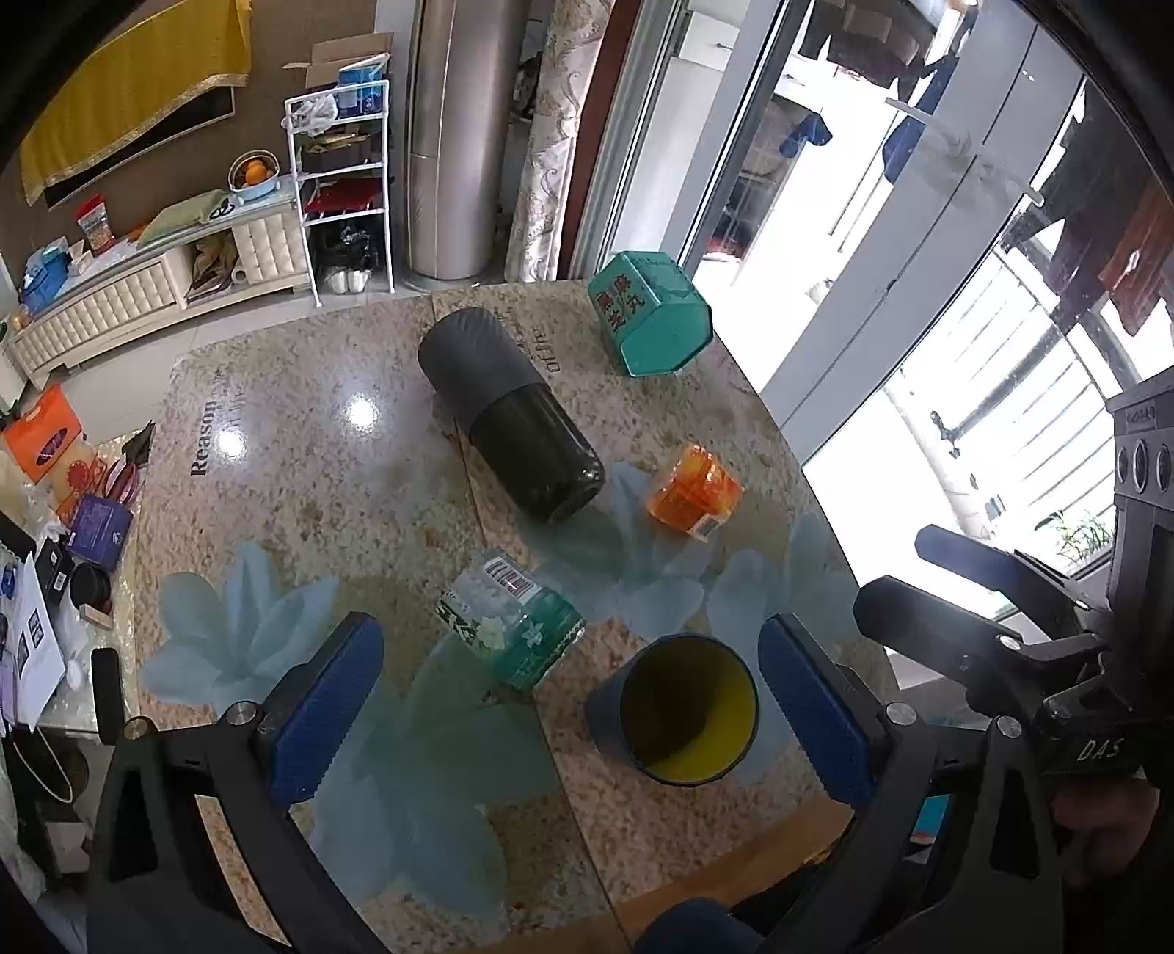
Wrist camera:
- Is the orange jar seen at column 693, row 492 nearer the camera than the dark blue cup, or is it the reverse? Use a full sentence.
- Looking at the orange jar seen at column 693, row 492 and the dark blue cup, the camera sits closer to the dark blue cup.
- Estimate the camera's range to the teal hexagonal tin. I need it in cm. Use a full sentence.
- The teal hexagonal tin lies at roughly 37.0cm from the camera.
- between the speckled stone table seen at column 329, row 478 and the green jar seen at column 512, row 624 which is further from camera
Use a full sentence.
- Of the two, the speckled stone table and the green jar seen at column 512, row 624, the farther is the speckled stone table.
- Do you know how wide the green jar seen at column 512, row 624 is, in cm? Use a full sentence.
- Measured across, the green jar seen at column 512, row 624 comes to 7.4cm.
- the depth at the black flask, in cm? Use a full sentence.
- Looking through the camera, the black flask is about 30.6cm away.
